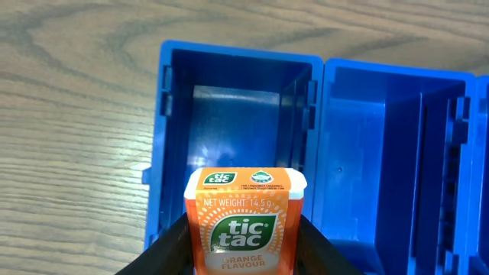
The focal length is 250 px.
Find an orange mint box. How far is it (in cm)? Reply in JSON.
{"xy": [243, 201], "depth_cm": 6.9}
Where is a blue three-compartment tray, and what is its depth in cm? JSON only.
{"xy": [376, 126], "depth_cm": 22.7}
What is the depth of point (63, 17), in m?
0.221
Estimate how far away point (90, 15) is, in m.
0.222
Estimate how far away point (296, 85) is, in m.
0.179
